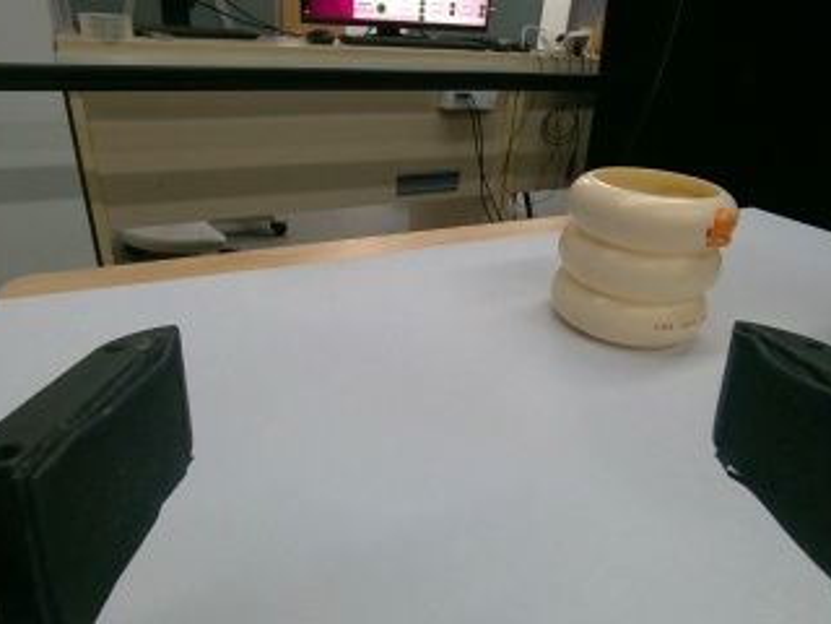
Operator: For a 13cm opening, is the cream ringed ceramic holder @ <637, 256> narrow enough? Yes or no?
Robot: Yes.
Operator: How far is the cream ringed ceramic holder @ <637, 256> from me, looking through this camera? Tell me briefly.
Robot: Measured from the camera, the cream ringed ceramic holder @ <637, 256> is 33.9cm away.
